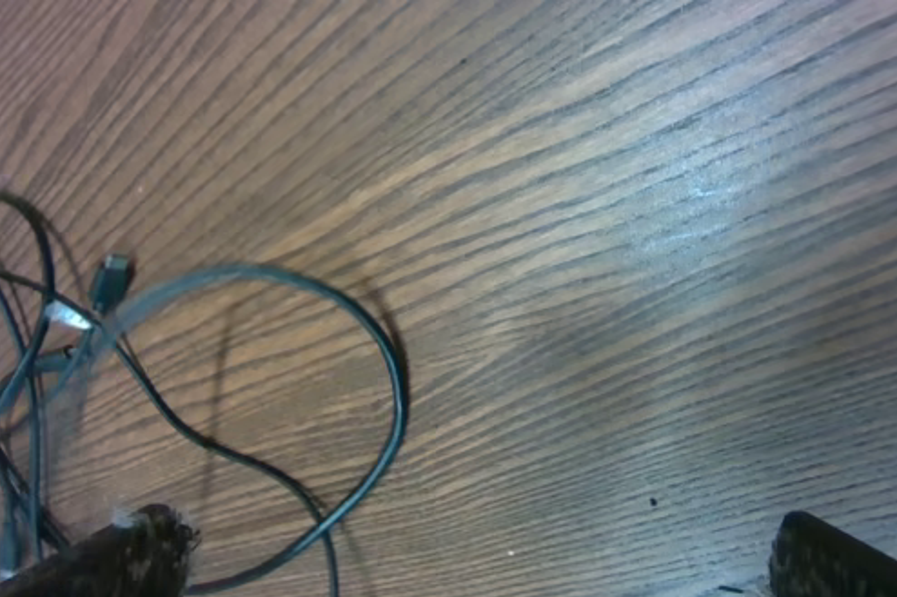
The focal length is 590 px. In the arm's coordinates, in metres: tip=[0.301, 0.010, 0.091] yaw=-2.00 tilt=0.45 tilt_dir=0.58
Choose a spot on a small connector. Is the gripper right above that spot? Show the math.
Small connector: pixel (117, 271)
Spot straight below the gripper: (611, 377)
Offset right in the image ~ -0.226 m
Offset up in the image ~ 0.023 m
Image right, in the arm's axes = (cos(yaw), sin(yaw)) = (cos(-2.00), sin(-2.00)) = (-0.416, -0.909)
Image up, in the arm's axes = (-sin(yaw), cos(yaw)) = (0.909, -0.416)
Move = offset right * image right + offset up * image up = -0.226 * (-0.416, -0.909) + 0.023 * (0.909, -0.416) = (0.115, 0.196) m
Target = tip + move = (0.301, 0.010) + (0.115, 0.196) = (0.416, 0.206) m
Distance to move = sqrt(0.115**2 + 0.196**2) = 0.227 m
Lined up (within 0.02 m)? 0.227 >= 0.02, so no
